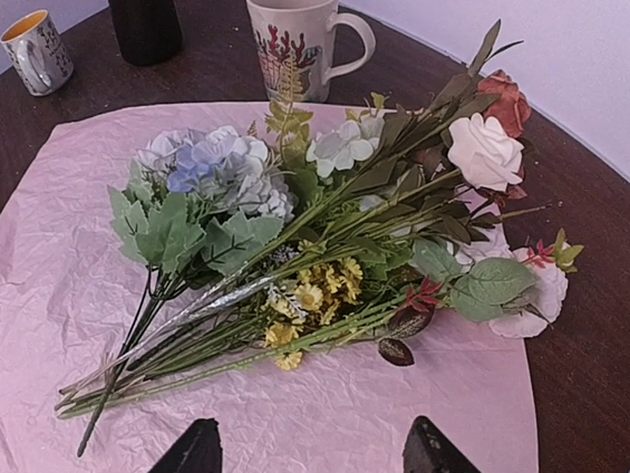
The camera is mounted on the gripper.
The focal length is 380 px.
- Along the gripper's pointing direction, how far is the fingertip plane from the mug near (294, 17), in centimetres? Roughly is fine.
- 30 centimetres
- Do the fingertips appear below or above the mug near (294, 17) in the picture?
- below
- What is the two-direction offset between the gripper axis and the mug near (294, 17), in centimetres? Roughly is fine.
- 1 centimetre to the left, then 15 centimetres up
